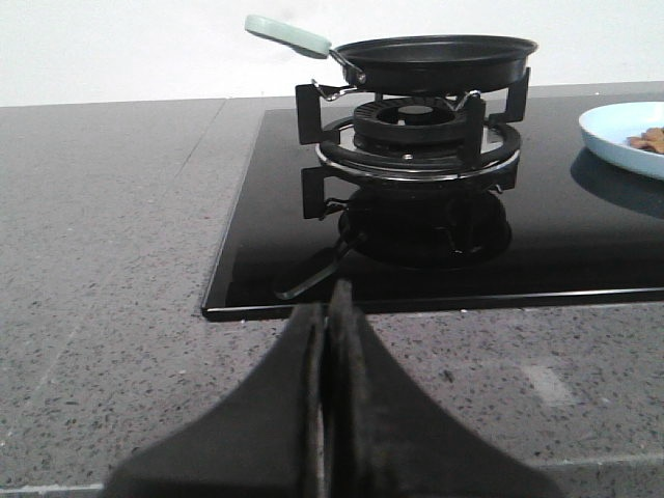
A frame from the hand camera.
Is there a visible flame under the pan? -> No, no flame can be seen under the pan.
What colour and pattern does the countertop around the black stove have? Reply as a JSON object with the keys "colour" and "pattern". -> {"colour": "grey", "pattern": "speckled"}
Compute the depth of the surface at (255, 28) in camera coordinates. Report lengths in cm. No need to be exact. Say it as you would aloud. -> thirty-five centimetres
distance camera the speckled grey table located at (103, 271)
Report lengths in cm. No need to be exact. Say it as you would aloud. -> twenty-nine centimetres
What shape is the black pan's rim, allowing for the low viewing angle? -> Round
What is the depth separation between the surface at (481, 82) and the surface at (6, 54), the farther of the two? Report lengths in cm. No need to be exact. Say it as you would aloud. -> twenty-nine centimetres
